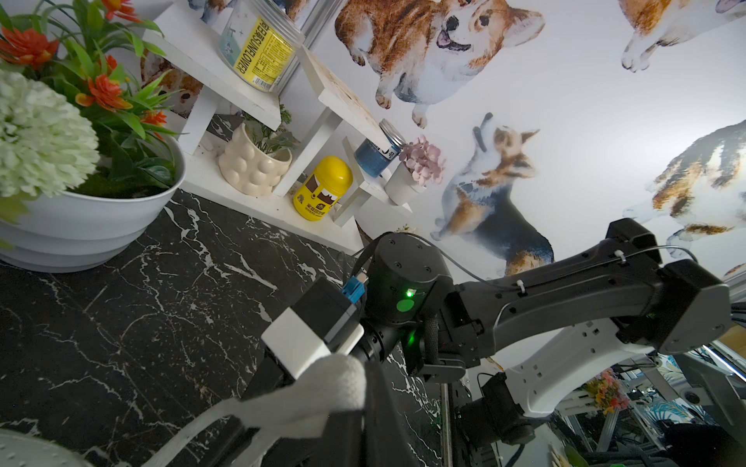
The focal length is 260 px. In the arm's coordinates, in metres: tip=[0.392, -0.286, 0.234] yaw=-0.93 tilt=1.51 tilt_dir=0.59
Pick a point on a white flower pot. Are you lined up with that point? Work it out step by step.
White flower pot: pixel (252, 171)
Spot straight below the gripper: below the image
Error right in the image ≈ -0.098 m
Error up in the image ≈ 0.345 m
Image right, in the arm's axes = (cos(yaw), sin(yaw)) = (cos(-0.93), sin(-0.93)) = (0.598, -0.802)
Image up, in the arm's axes = (-sin(yaw), cos(yaw)) = (0.802, 0.598)
Move = error right × image right + error up × image up = -0.098 × (0.598, -0.802) + 0.345 × (0.802, 0.598) = (0.218, 0.285) m
New position = tip + move = (0.392, -0.286) + (0.218, 0.285) = (0.610, -0.001) m
Length of the move = √(0.218² + 0.285²) = 0.359 m
Lined up (within 0.02 m)? 0.359 ≥ 0.02, so no
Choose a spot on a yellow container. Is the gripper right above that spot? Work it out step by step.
Yellow container: pixel (327, 183)
Spot straight below the gripper: below the image
Error right in the image ≈ 0.012 m
Error up in the image ≈ 0.399 m
Image right, in the arm's axes = (cos(yaw), sin(yaw)) = (cos(-0.93), sin(-0.93)) = (0.598, -0.802)
Image up, in the arm's axes = (-sin(yaw), cos(yaw)) = (0.802, 0.598)
Move = error right × image right + error up × image up = 0.012 × (0.598, -0.802) + 0.399 × (0.802, 0.598) = (0.327, 0.229) m
New position = tip + move = (0.392, -0.286) + (0.327, 0.229) = (0.719, -0.057) m
Length of the move = √(0.327² + 0.229²) = 0.399 m
Lined up (within 0.02 m)? 0.399 ≥ 0.02, so no
